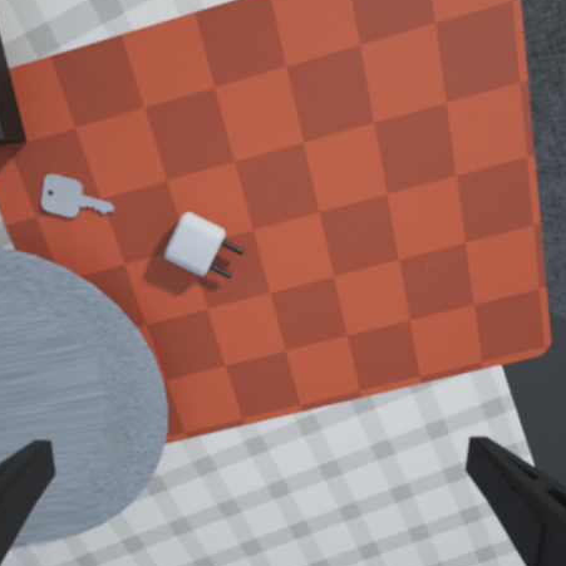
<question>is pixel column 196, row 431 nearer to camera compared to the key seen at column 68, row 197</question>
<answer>Nope.</answer>
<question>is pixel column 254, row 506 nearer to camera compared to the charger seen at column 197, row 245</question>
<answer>Nope.</answer>
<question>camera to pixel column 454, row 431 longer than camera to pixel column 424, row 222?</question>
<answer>Yep.</answer>
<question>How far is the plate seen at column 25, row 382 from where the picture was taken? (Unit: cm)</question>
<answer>Seen from the camera, the plate seen at column 25, row 382 lies at a depth of 31.6cm.</answer>
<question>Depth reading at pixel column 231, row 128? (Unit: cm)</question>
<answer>Pixel column 231, row 128 sits 28.1cm from the camera.</answer>
